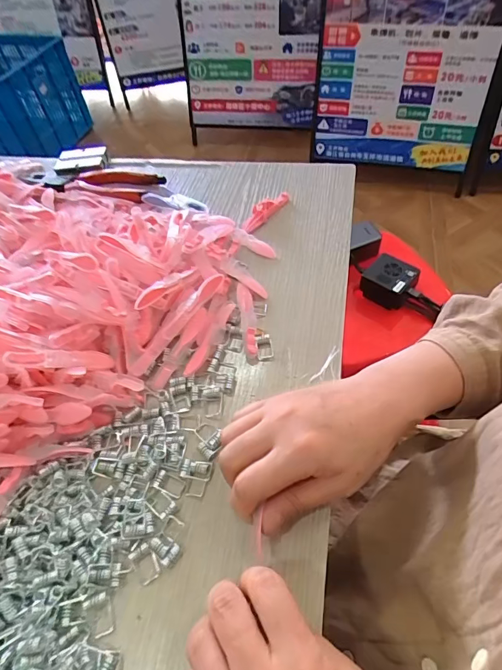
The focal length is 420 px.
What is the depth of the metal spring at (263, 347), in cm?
36.0
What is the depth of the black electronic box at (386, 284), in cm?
73.5
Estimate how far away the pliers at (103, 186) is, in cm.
52.2
